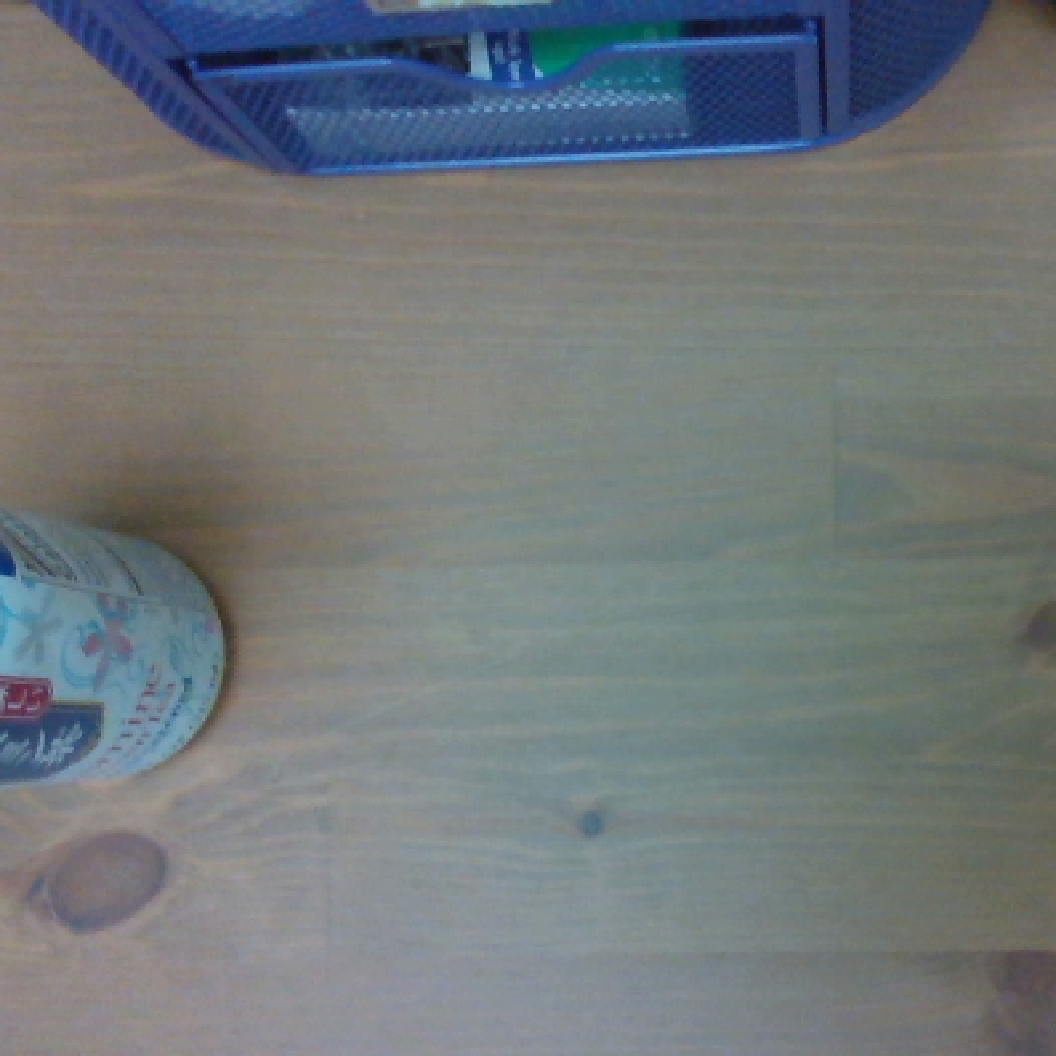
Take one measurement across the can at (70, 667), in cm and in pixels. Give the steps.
True span ≈ 5.2 cm
Opposite edges: (70, 522), (70, 780)
Span in pixels = 780 - 522 = 258 px
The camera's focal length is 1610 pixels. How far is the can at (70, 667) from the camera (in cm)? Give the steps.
Depth = focal length · true span / span in pixels = 1610 · 5.2 / 258 = 32.4 cm
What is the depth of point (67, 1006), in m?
0.377
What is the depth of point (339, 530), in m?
0.379
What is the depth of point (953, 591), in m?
0.373
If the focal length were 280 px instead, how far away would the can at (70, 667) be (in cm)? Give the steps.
Depth = focal length · true span / span in pixels = 280 · 5.2 / 258 = 5.6 cm
